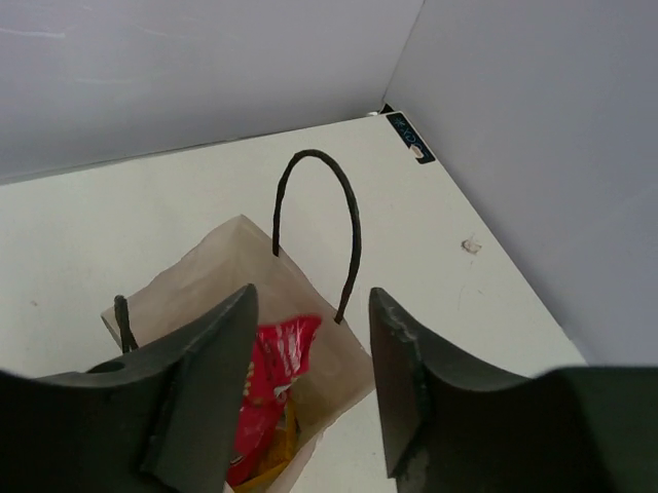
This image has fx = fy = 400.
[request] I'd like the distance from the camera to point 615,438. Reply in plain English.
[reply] The camera is 3 centimetres from point 615,438.
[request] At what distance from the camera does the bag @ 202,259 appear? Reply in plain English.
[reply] The camera is 25 centimetres from the bag @ 202,259.
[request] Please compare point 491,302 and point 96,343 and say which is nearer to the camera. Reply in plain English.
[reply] That's point 96,343.
